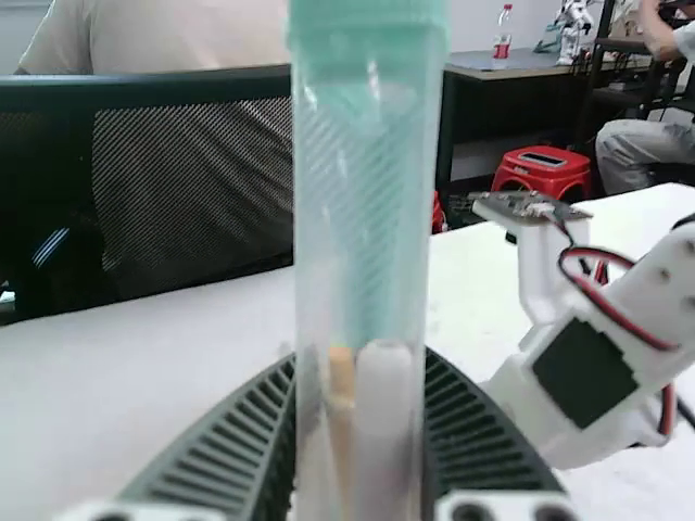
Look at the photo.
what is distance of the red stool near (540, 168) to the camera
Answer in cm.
About 180.3 cm from the camera.
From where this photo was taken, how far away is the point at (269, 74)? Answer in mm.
Depth: 496 mm.
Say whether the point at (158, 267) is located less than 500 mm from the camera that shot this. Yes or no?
no
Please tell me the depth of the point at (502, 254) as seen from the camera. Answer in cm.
It's 57.5 cm away.
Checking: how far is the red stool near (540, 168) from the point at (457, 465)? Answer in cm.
They're about 188.2 cm apart.
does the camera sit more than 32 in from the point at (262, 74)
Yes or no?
no
